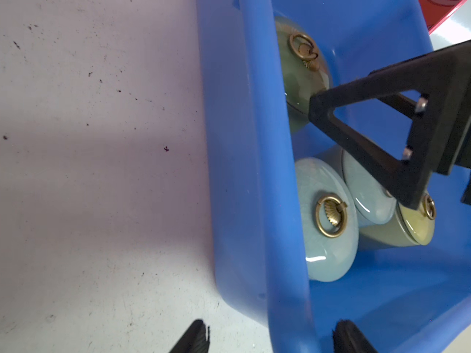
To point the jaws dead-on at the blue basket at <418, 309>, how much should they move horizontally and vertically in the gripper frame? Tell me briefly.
It's 10.7cm right and 6.0cm down.

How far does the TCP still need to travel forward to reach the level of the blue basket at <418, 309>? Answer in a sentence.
The along-axis distance from the fingertips to the blue basket at <418, 309> works out to 6.0cm.

